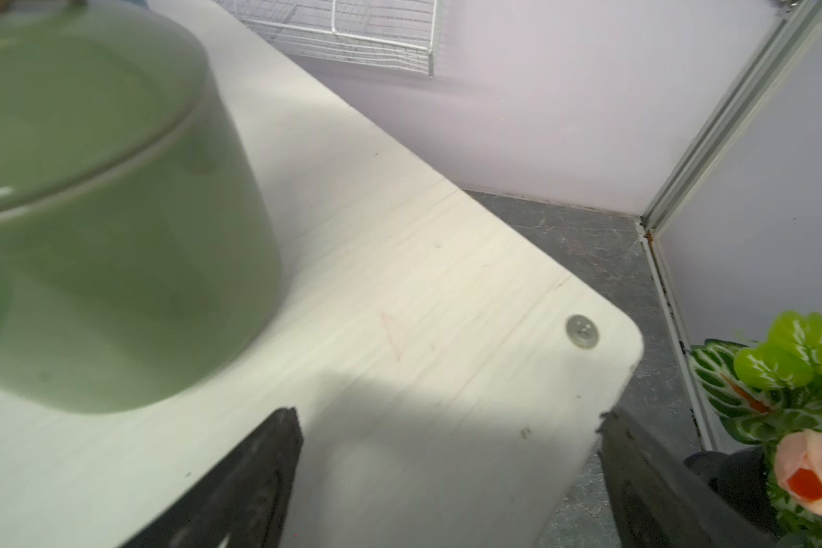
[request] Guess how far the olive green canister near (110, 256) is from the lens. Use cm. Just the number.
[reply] 6.9
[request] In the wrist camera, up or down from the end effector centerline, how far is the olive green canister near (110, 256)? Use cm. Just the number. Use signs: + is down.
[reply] -5.3
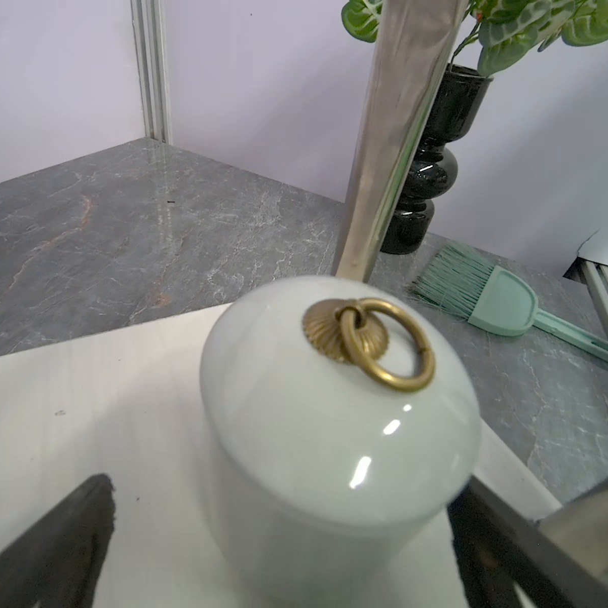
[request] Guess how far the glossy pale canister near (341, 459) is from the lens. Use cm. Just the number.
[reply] 7.0
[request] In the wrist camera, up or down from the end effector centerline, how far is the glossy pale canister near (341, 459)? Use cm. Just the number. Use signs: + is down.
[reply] -2.9
